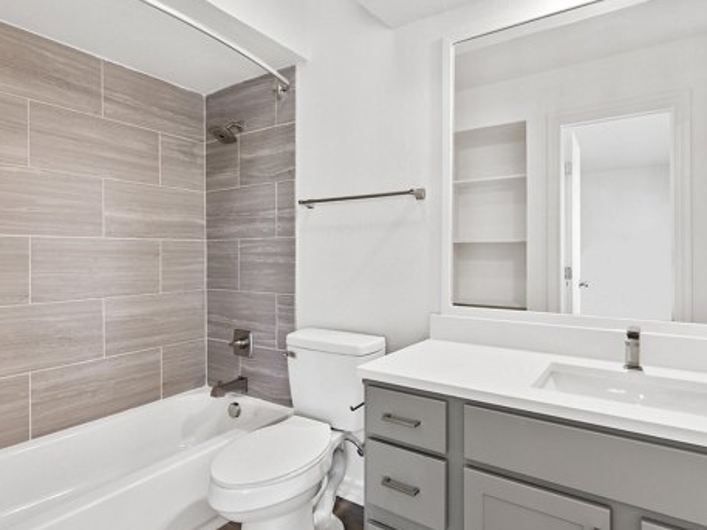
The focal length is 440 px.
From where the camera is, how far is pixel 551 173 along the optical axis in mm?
1593

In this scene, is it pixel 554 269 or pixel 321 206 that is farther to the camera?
pixel 321 206

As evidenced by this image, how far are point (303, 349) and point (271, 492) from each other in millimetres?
629

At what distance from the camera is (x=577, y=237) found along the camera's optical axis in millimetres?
1532

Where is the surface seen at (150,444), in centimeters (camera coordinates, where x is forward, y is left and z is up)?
(228, 104, -92)

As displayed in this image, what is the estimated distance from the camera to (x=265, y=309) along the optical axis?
7.88ft

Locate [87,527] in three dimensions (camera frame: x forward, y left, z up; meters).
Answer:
(1.45, 0.87, -0.86)

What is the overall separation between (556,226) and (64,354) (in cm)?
219

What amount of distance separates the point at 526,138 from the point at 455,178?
0.30 meters

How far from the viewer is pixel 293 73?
7.53 feet

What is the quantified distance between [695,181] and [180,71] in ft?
7.68

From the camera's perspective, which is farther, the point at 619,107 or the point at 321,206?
the point at 321,206

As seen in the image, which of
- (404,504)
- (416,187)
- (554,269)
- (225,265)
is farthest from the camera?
(225,265)

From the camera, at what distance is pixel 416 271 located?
1895mm

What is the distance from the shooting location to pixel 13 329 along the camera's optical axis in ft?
6.23

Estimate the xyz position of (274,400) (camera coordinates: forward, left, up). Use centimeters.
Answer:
(237, 42, -73)

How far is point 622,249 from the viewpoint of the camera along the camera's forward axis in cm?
146

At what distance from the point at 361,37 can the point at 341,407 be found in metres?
1.65

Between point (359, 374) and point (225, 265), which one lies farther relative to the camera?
point (225, 265)

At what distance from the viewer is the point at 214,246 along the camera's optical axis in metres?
2.65

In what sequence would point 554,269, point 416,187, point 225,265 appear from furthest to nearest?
point 225,265, point 416,187, point 554,269

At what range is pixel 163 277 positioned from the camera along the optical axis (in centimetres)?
246

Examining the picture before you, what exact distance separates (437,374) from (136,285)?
1.75 m
